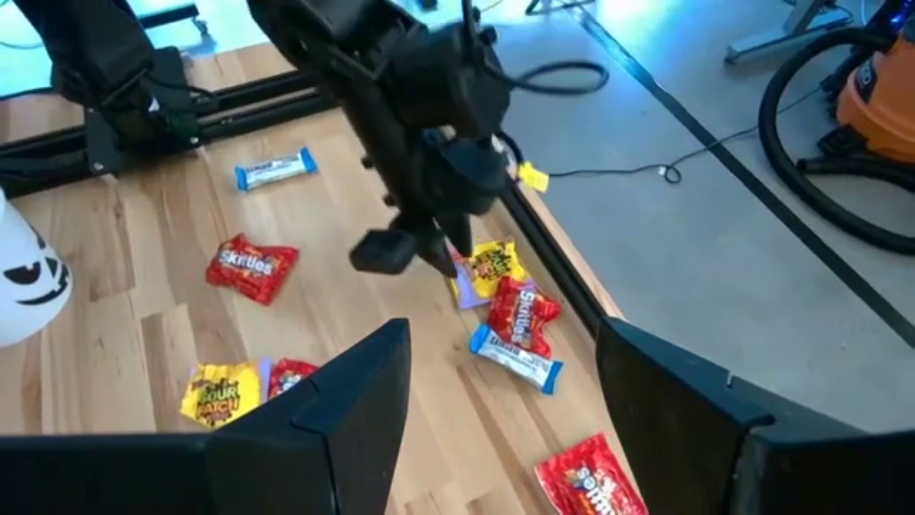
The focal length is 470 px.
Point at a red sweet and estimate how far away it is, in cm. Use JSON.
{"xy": [249, 266], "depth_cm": 48.5}
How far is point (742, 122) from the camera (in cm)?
194.2
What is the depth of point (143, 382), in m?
0.431
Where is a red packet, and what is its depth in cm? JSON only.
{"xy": [283, 372], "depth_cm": 43.8}
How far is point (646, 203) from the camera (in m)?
1.683
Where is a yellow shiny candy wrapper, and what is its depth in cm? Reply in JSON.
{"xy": [223, 394], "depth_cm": 41.7}
